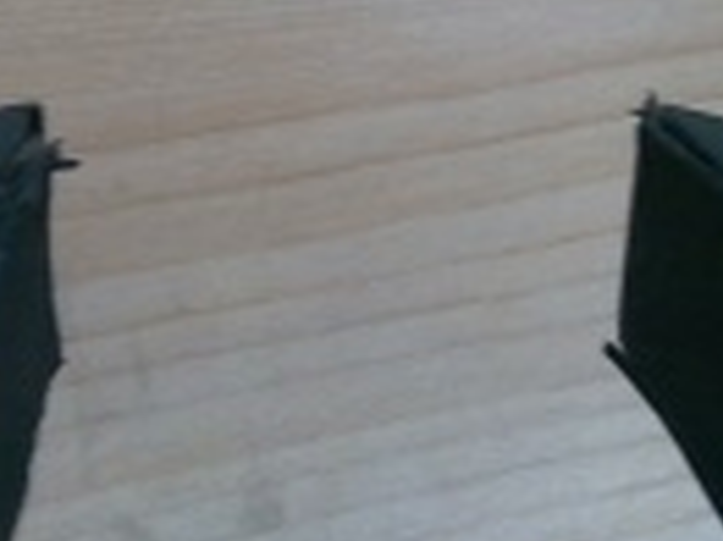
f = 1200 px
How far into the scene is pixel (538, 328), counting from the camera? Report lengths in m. Around 0.182 meters.
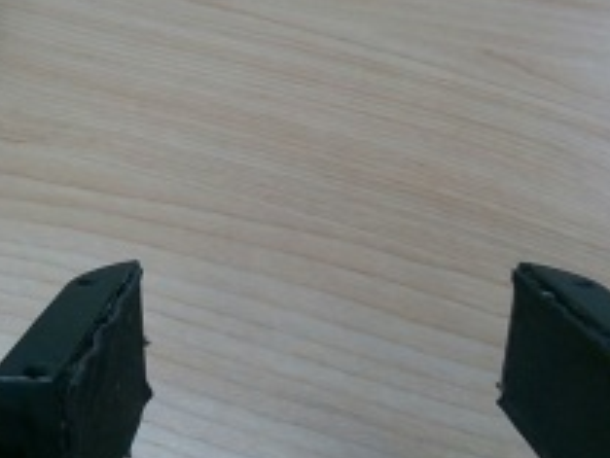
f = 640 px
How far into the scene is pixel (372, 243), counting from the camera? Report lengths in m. Around 0.174 meters.
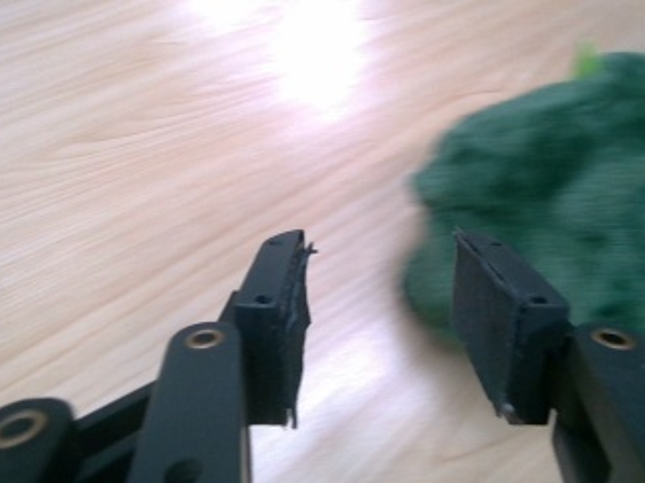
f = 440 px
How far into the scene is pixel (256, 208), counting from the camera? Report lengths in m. Around 0.217 meters.
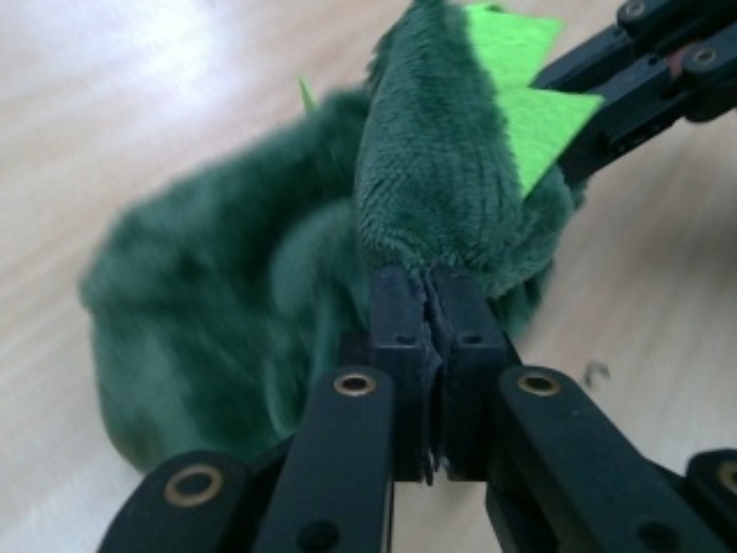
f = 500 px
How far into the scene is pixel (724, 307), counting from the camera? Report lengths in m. Around 0.236 meters.
